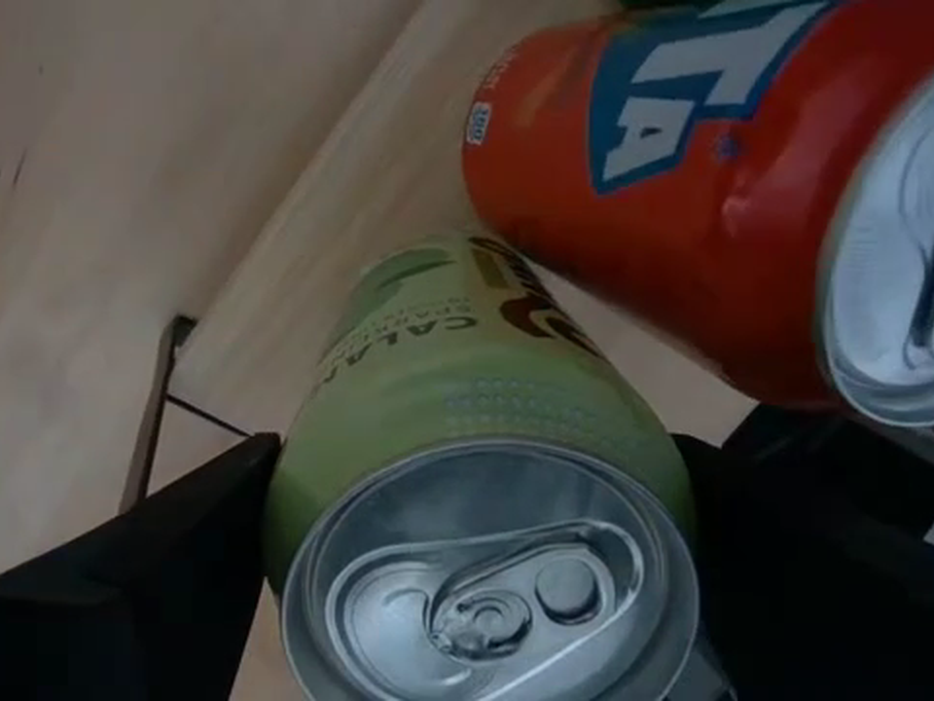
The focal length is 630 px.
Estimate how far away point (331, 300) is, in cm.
19.3
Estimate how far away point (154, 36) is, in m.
0.190
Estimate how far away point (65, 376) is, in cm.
22.3
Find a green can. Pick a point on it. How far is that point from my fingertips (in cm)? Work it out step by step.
Where the fingertips would meet: pixel (473, 466), depth ≈ 11.0 cm
Green can: pixel (473, 509), depth ≈ 8.0 cm
Ahead = object depth − fingertip depth = 8.0 − 11.0 = -3.0 cm
Right of the fingertips ≈ -0.3 cm
Down from the fingertips ≈ 0.0 cm
Total distance = √(ahead² + right² + down²) = √((-3.0)² + (-0.3)² + 0.0²) = 3.0 cm
